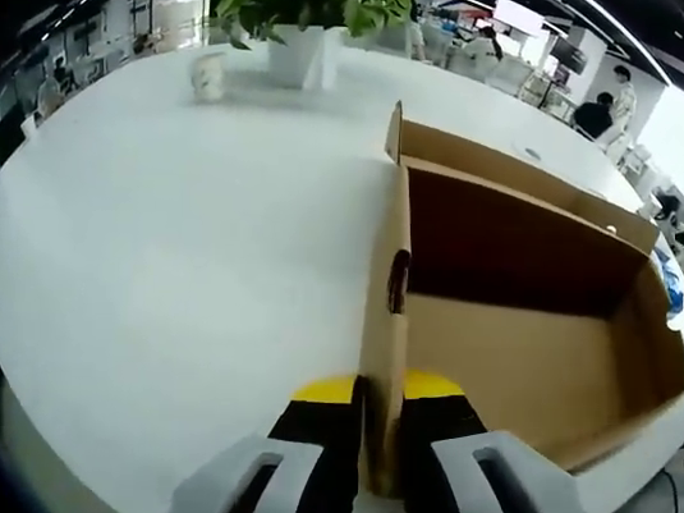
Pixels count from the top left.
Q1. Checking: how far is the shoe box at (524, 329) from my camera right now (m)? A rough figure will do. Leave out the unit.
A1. 0.18

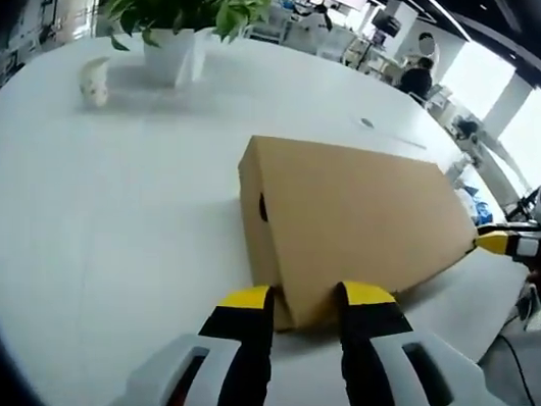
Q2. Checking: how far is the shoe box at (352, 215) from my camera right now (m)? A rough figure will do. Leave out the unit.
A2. 0.15

